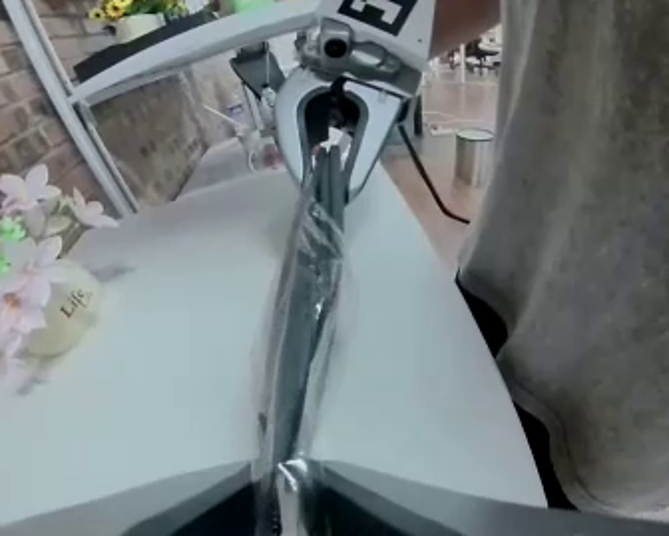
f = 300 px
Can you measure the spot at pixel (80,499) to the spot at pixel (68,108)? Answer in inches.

27 inches

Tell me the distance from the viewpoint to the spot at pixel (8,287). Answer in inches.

6 inches

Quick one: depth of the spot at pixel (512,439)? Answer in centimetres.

16 centimetres

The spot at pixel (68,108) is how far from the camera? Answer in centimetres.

43 centimetres

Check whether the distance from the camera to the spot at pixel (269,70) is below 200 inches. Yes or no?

yes

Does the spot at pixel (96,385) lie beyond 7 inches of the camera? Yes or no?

yes

